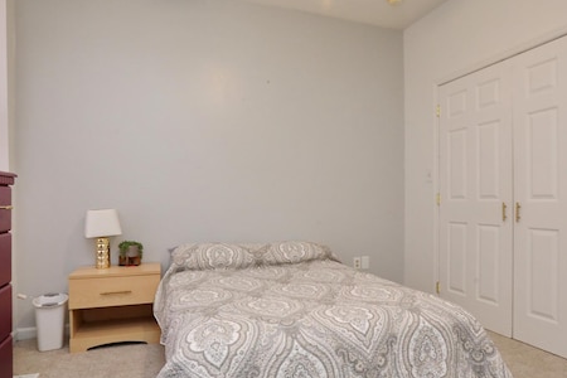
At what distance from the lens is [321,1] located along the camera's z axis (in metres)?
3.36

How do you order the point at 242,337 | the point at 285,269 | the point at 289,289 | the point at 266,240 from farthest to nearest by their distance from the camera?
the point at 266,240 → the point at 285,269 → the point at 289,289 → the point at 242,337

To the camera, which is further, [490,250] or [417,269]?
[417,269]

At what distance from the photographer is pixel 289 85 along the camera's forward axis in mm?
3487

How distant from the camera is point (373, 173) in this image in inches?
146

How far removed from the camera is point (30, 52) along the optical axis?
9.46 ft

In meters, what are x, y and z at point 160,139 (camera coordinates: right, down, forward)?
(-0.99, -0.40, 3.13)

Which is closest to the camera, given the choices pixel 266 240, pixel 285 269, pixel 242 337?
pixel 242 337

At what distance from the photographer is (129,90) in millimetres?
3076

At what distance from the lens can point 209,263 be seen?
275cm

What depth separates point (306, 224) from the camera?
11.4ft

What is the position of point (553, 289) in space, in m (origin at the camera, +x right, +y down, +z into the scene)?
(1.77, 0.66, 2.34)

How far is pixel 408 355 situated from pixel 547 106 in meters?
1.96

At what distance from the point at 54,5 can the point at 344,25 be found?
242cm

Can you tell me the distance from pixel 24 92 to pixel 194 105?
3.93 feet

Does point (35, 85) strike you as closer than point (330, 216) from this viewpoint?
Yes

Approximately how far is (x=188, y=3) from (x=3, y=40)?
141 centimetres

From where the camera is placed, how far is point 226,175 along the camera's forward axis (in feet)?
10.7

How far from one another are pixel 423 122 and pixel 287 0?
167 cm

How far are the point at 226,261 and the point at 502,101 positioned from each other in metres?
2.38

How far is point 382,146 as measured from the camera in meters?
3.74

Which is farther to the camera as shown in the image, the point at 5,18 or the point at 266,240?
the point at 266,240

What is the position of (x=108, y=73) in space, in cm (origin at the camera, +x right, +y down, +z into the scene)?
(-135, -89, 304)
